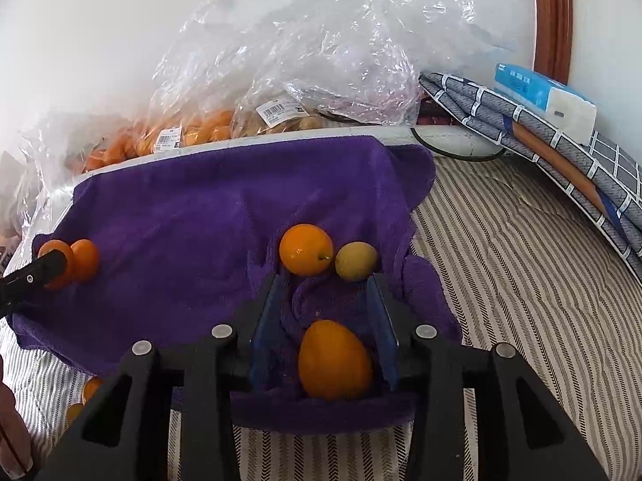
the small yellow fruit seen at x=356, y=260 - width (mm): 25
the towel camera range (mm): 220
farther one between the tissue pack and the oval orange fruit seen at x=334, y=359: tissue pack
